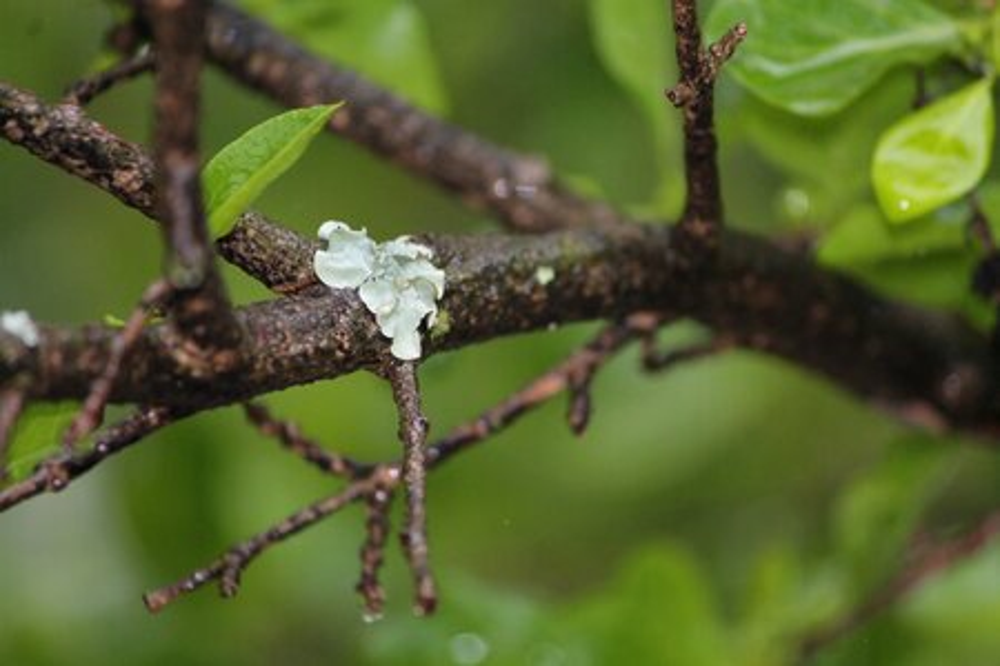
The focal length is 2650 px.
1. Give the depth of the thin twig at pixel (394, 471) relative to the camera. Report lengths in centimeters. Just the number.
35.5
2. Estimate the distance from the camera to the knot on branch at pixel (703, 67). Report lengths in centimeters. Just the number.
32.6
3. Estimate the camera's range to the point at (372, 101). Report lengths in centimeters. Just the number.
45.2
4. Tell me if the white lichen growth at pixel (383, 280) is farther away than the point at (970, 285).
nope
